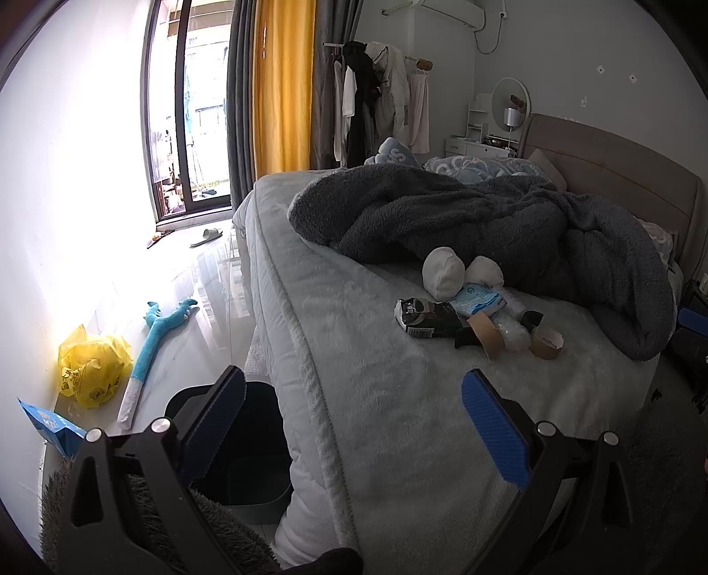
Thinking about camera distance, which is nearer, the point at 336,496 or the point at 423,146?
the point at 336,496

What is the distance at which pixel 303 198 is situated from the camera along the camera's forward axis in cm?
43.7

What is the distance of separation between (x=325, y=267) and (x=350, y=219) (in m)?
0.088

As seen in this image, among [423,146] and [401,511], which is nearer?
[401,511]

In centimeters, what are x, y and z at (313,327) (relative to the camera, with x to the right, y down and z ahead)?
(-4.6, 4.0, 31.8)

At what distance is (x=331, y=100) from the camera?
153.2cm

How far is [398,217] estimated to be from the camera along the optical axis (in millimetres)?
379

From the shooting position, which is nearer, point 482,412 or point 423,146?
point 482,412

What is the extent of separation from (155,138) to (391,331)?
7.971 feet

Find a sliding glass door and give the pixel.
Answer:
(190,115)

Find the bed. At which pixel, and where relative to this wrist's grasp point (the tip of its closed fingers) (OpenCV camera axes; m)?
(398, 419), offset (0.039, 0.071, 0.078)

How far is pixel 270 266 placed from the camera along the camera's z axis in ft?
1.531

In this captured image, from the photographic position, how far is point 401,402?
0.731 feet

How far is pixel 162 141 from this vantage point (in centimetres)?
158.2

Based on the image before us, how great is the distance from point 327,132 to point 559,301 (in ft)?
5.939

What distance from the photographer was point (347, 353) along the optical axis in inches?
10.91

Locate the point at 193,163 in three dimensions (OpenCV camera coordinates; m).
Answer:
(-1.331, -1.084, 1.810)

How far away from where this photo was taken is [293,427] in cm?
25.2

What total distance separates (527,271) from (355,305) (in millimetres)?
293
